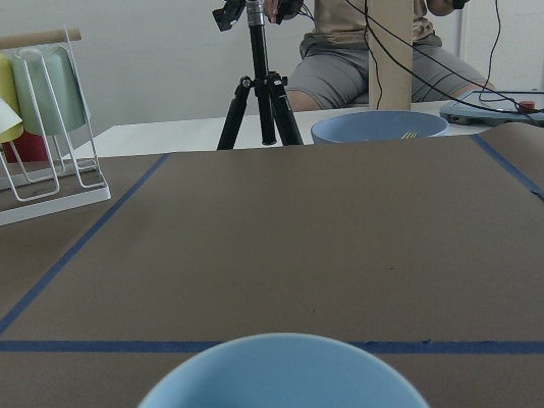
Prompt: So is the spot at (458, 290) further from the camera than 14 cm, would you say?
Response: yes

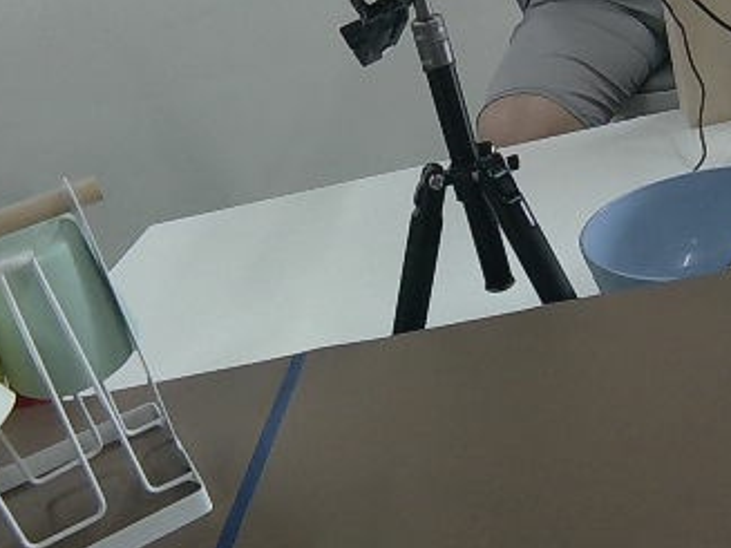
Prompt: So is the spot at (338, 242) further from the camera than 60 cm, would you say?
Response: yes

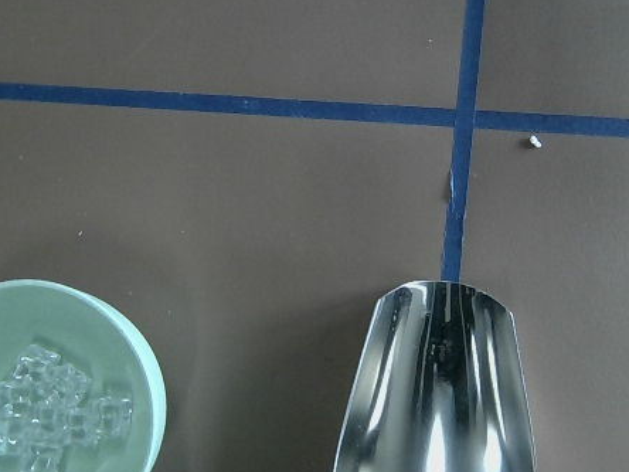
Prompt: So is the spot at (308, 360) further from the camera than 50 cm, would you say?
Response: no

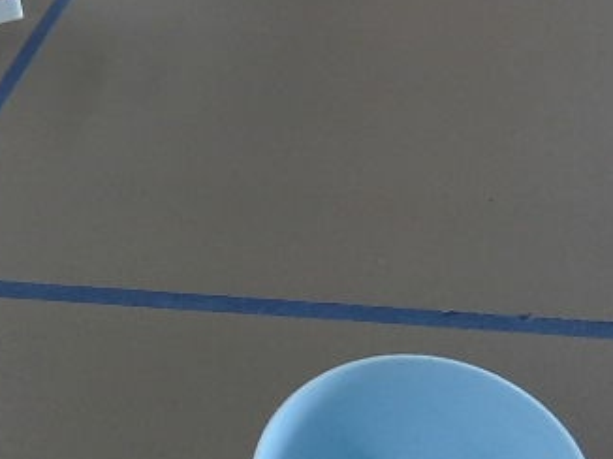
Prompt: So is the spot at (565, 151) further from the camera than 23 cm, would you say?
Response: yes

